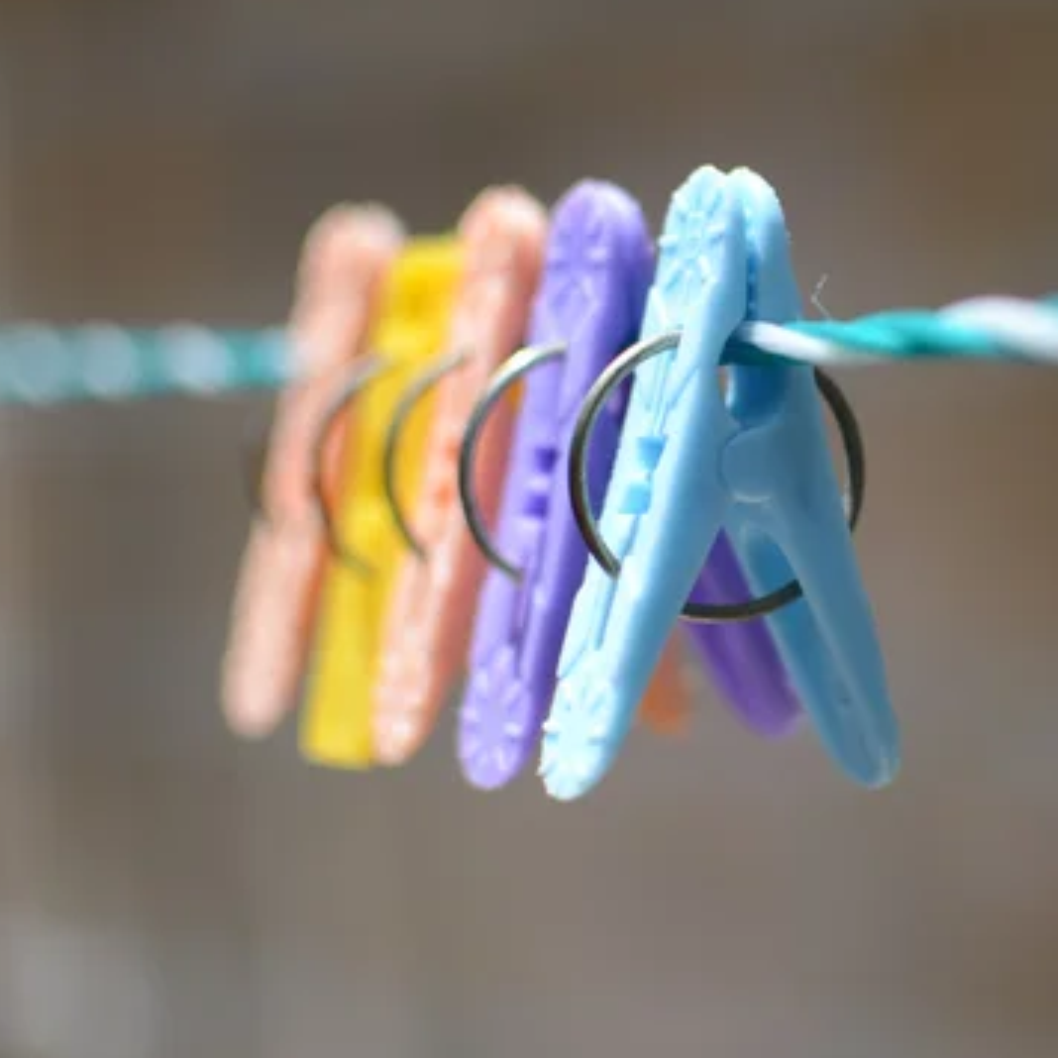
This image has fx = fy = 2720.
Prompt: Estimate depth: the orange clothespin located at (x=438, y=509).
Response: The orange clothespin located at (x=438, y=509) appears at a camera distance of 0.272 m.

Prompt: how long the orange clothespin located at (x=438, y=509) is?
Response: The overall length of the orange clothespin located at (x=438, y=509) works out to 0.058 m.

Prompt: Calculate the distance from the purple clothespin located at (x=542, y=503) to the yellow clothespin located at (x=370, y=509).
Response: The direct distance between the purple clothespin located at (x=542, y=503) and the yellow clothespin located at (x=370, y=509) works out to 0.041 m.

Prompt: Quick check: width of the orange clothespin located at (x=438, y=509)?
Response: The estimated width of the orange clothespin located at (x=438, y=509) is 0.010 m.

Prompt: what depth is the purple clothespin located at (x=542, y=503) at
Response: The range from the camera to the purple clothespin located at (x=542, y=503) is 0.262 m.

